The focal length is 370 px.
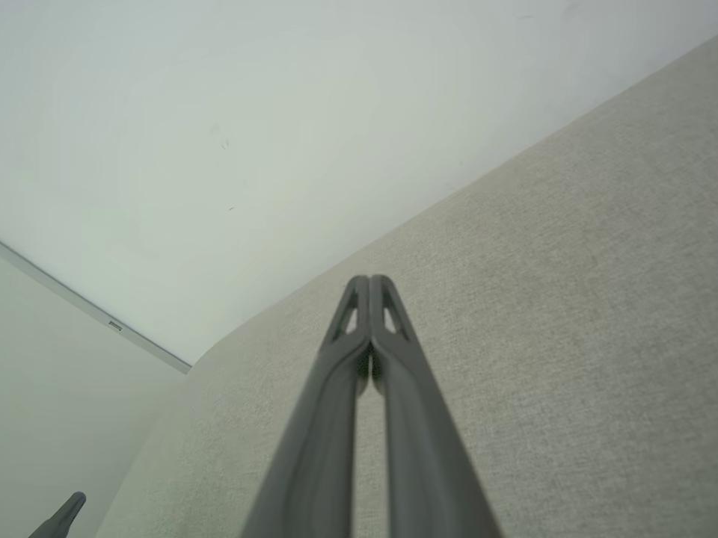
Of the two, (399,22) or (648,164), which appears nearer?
(648,164)

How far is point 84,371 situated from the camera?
1.01m

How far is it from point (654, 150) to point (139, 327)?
48.98 inches

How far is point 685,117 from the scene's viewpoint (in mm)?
278

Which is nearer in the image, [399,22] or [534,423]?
[534,423]

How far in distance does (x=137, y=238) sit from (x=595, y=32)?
97.2 centimetres

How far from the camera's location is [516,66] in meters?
0.52

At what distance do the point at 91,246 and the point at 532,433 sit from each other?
3.504 feet

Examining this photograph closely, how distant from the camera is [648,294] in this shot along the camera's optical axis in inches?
8.04

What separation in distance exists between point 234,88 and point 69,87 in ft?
1.12

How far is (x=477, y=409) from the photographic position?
231mm

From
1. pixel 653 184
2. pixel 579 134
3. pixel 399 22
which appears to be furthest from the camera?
pixel 399 22

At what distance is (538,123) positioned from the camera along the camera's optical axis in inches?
21.90

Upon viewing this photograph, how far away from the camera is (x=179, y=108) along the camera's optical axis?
2.142 feet

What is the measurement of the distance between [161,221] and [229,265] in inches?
6.99

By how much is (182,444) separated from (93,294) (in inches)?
30.51

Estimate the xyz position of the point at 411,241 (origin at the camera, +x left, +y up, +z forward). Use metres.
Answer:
(-0.065, 0.035, 0.449)

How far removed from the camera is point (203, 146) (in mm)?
689

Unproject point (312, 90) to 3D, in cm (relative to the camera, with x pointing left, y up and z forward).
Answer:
(7.6, 29.2, 59.0)

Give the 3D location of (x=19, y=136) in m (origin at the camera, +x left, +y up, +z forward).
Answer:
(0.729, 0.285, 0.762)

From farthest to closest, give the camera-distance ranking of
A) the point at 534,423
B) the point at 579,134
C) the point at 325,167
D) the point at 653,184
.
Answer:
the point at 325,167 > the point at 579,134 > the point at 653,184 > the point at 534,423

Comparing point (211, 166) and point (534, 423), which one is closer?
point (534, 423)

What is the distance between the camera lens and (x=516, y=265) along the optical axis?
0.954 feet
